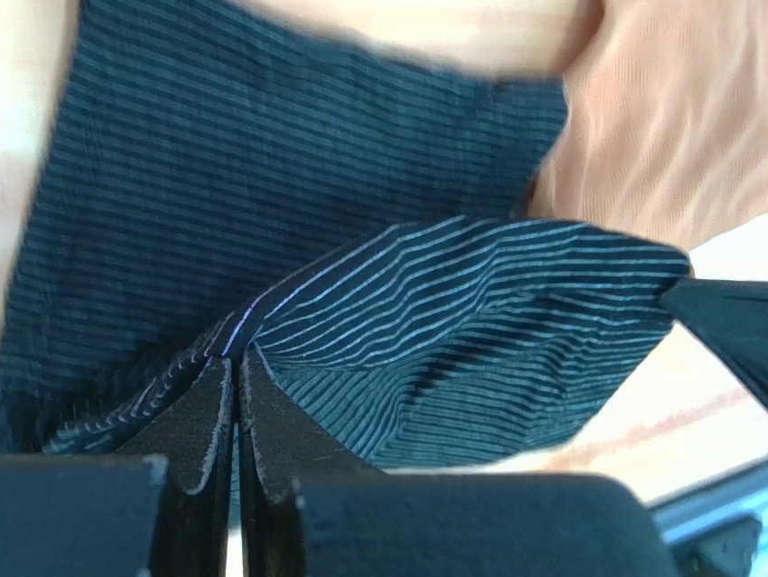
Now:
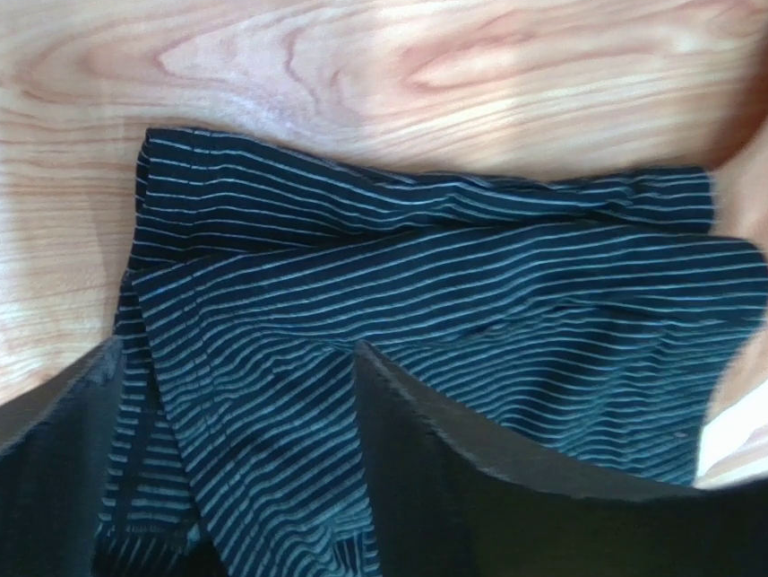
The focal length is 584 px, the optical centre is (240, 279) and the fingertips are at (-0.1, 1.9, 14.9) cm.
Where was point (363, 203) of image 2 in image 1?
[275, 48]
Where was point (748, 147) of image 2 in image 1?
[584, 64]
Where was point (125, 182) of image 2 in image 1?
out of view
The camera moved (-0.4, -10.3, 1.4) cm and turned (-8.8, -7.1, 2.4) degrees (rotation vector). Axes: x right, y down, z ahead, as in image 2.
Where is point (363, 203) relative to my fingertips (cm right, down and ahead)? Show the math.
Match in image 1: (275, 48)
Lens distortion: small
Without the rotation = (275, 48) rotated by (8.8, 7.1, -2.4) degrees = (342, -71)
Shift in y = -71 − 203 = -274 px
Pixels from centre = -71 − 279 = -350 px
Depth = (focal length × move down − pixels from centre × move ahead) / shift = (584 × (-10.3) − (-350) × 1.4) / (-274) = (-6015.2 − (-490)) / (-274) = -5525.2 / (-274) = 20.2 cm
Right of the camera = (x − centre x) × depth / focal length = (363 − 240) × 20.2 / 584 = 4.3 cm
Down from the camera = (y − centre y) × depth / focal length = (203 − 279) × 20.2 / 584 = -2.6 cm
Offset = (right, down, depth) − fingertips = (4.3, -2.6, 20.2) − (-0.1, 1.9, 14.9) = (4.4, -4.5, 5.3) cm
If I closed now, would that point be between the fingertips? no
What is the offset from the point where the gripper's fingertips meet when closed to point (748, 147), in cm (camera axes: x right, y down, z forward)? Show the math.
Match in image 1: (584, 64)
Lens distortion: small
Without the rotation = (584, 64) rotated by (8.8, 7.1, -2.4) degrees = (710, -90)
Shift in y = -90 − 147 = -237 px
Pixels from centre = -90 − 279 = -369 px
Depth = (focal length × move down − pixels from centre × move ahead) / shift = (584 × (-10.3) − (-369) × 1.4) / (-237) = (-6015.2 − (-516.6)) / (-237) = -5498.6 / (-237) = 23.2 cm
Right of the camera ≈ 20.5 cm
Down from the camera ≈ -5.3 cm
Offset = (right, down, depth) − fingertips = (20.5, -5.3, 23.2) − (-0.1, 1.9, 14.9) = (20.6, -7.2, 8.3) cm
If I closed now, would that point be between the fingertips? no
